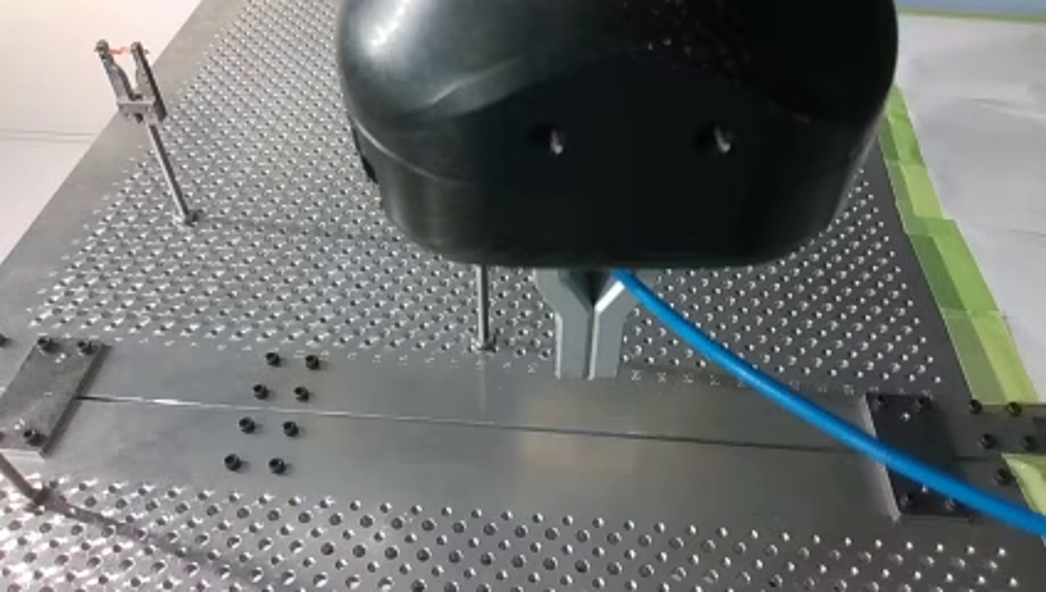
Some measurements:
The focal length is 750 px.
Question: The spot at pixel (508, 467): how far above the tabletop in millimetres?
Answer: 0 mm.

